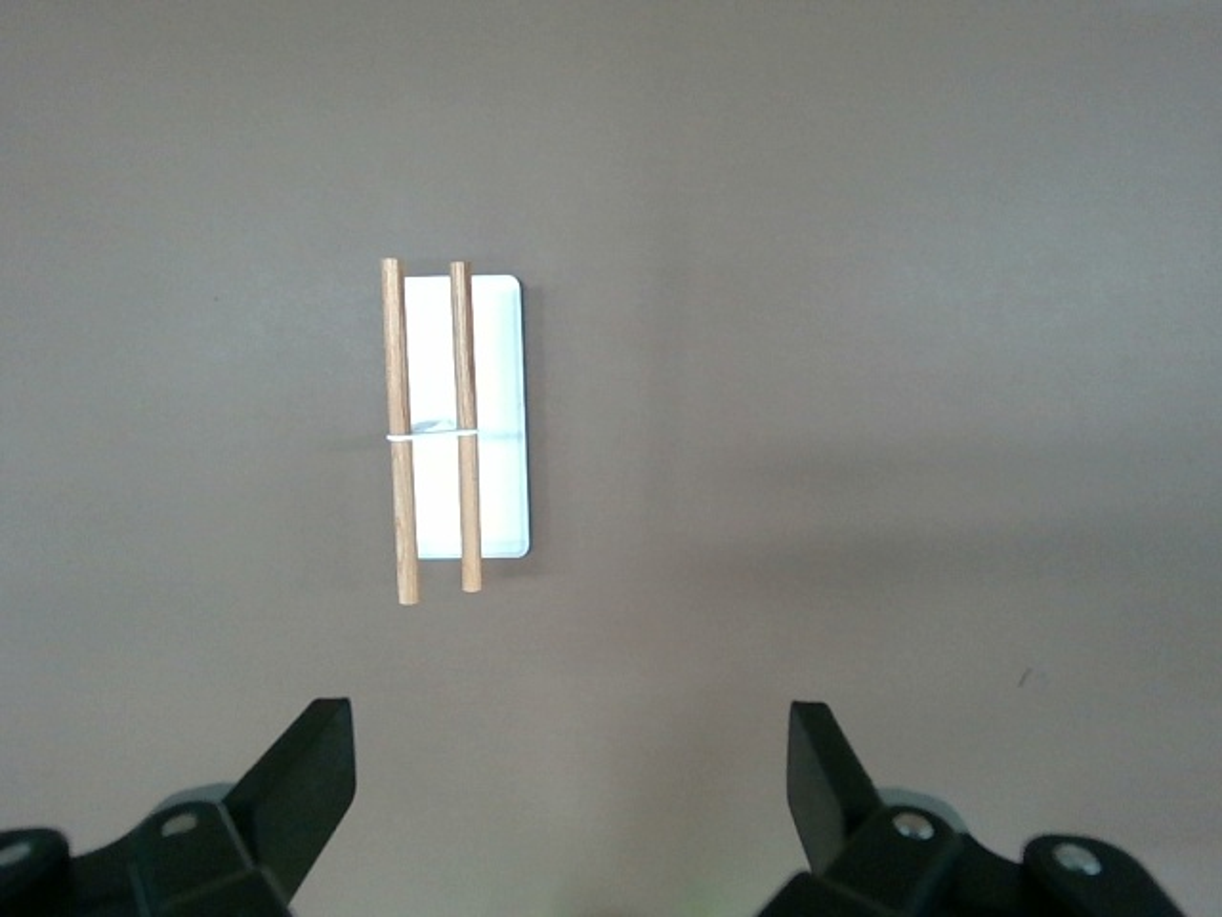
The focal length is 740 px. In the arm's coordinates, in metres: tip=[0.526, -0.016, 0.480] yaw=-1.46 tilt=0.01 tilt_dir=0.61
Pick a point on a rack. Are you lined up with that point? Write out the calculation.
Rack: pixel (459, 430)
Where the gripper would land: (607, 491)
Error right in the picture ≈ -0.108 m
Error up in the picture ≈ 0.058 m
Picture right, in the arm's axes = (cos(yaw), sin(yaw)) = (cos(-1.46), sin(-1.46)) = (0.111, -0.994)
Picture up, in the arm's axes = (-sin(yaw), cos(yaw)) = (0.994, 0.111)
Move = error right × picture right + error up × picture up = -0.108 × (0.111, -0.994) + 0.058 × (0.994, 0.111) = (0.046, 0.114) m
Goal = tip + move = (0.526, -0.016) + (0.046, 0.114) = (0.572, 0.098) m
Length of the move = √(0.046² + 0.114²) = 0.123 m
Lined up (within 0.02 m)? 0.123 ≥ 0.02, so no
